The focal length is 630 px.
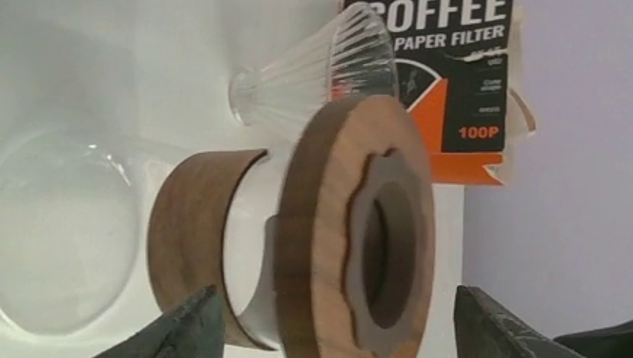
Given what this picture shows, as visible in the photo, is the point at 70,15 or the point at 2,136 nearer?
the point at 2,136

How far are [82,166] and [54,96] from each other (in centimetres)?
3.1

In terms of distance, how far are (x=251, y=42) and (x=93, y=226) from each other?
161mm

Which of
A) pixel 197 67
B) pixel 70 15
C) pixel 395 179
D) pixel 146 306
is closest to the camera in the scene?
pixel 395 179

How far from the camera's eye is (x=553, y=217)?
2.697 feet

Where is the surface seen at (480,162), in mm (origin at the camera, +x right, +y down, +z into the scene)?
(109, -11, 412)

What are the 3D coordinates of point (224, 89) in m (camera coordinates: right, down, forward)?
(-0.051, -0.050, 0.363)

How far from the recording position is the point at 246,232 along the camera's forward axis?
0.591 feet

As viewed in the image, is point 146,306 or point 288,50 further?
point 288,50

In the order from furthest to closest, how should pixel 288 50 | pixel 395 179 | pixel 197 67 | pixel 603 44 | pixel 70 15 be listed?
pixel 603 44 → pixel 288 50 → pixel 197 67 → pixel 70 15 → pixel 395 179

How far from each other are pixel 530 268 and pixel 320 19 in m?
0.522

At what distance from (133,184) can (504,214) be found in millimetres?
654

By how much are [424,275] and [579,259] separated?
2.166 ft

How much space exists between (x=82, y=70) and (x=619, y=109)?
712 millimetres

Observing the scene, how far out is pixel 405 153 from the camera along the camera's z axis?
0.207m

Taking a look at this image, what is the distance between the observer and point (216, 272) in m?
0.185

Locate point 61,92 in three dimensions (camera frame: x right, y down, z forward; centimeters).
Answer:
(-10.4, -3.5, 26.5)

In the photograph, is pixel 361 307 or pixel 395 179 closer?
pixel 361 307

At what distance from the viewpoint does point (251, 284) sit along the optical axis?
0.597 ft

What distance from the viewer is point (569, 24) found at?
0.825 metres

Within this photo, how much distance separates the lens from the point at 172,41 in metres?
0.326

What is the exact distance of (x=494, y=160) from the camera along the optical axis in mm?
407

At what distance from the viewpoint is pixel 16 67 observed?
0.247m
